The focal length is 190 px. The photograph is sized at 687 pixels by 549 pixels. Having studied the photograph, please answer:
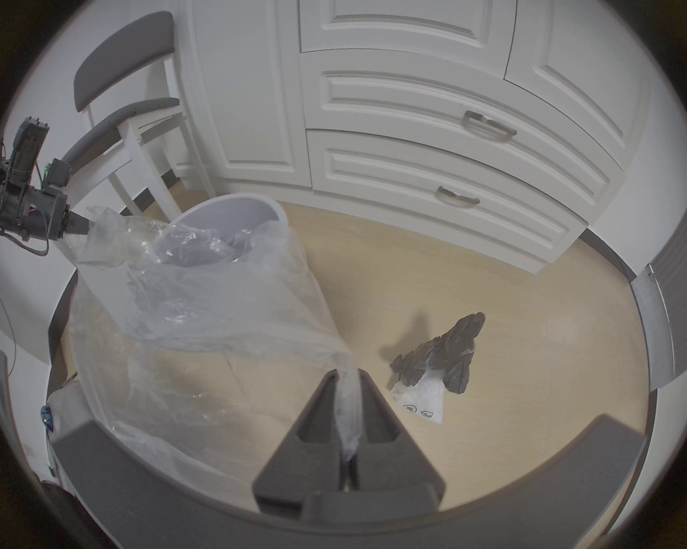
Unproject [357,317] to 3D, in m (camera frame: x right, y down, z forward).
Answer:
(0.031, 0.091, 0.399)

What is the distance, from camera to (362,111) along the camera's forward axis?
310mm

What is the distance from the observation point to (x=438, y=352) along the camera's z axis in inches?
9.52

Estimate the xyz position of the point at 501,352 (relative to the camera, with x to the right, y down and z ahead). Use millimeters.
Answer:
(376, 182, 338)

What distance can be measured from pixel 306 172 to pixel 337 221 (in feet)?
0.575

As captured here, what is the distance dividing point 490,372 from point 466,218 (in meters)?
0.382

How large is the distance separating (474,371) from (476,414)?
92 mm

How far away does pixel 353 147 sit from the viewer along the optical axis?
38.8cm

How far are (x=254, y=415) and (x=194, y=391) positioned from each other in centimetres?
13.8

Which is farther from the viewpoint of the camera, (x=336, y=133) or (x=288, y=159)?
(x=288, y=159)

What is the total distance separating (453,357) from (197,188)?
1130 millimetres

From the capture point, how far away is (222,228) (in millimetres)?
269

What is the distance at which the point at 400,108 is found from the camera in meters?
0.282

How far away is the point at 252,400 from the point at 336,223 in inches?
19.71

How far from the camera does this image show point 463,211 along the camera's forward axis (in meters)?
0.413

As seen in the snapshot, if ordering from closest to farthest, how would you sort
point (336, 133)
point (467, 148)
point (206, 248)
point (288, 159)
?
point (206, 248)
point (467, 148)
point (336, 133)
point (288, 159)

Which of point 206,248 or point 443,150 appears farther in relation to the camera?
point 443,150

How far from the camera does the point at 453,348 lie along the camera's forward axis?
221mm

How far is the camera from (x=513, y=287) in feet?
1.432

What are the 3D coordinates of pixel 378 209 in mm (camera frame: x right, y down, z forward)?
(102, -194, 523)

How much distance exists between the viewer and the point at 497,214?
37.7 centimetres

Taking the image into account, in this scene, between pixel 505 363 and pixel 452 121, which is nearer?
pixel 452 121

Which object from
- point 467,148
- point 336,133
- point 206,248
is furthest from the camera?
point 336,133
